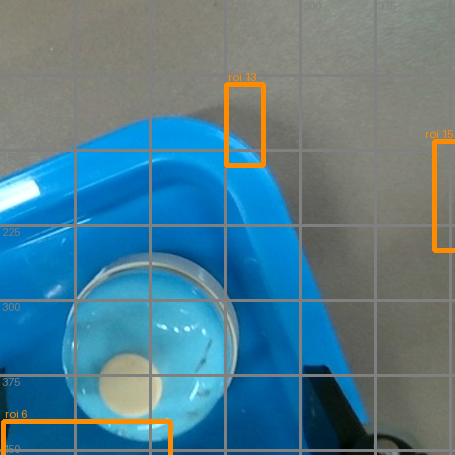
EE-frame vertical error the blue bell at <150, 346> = 1.6 cm up
